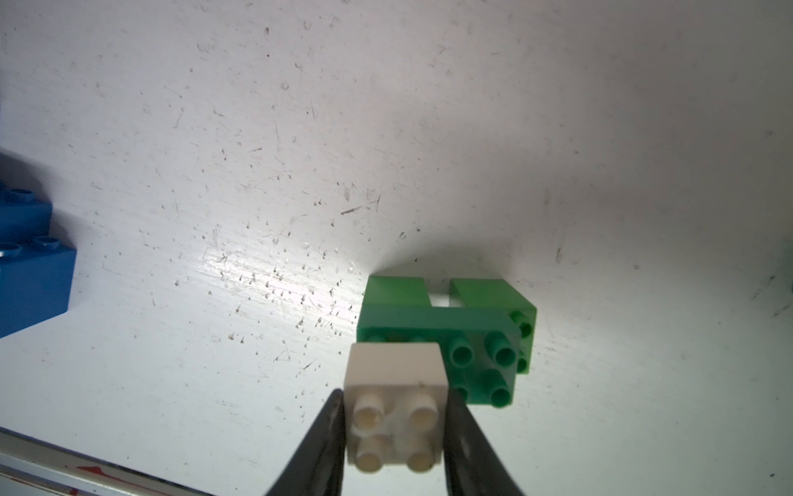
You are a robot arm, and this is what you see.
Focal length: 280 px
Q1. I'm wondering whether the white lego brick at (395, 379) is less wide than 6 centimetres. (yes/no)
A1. yes

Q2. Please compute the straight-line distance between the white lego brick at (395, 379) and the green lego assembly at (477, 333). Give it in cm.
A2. 4.4 centimetres

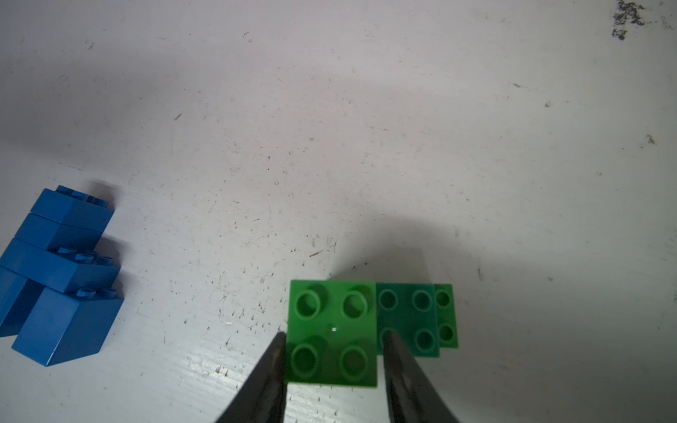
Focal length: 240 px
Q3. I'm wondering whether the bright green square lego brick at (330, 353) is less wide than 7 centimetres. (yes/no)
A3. yes

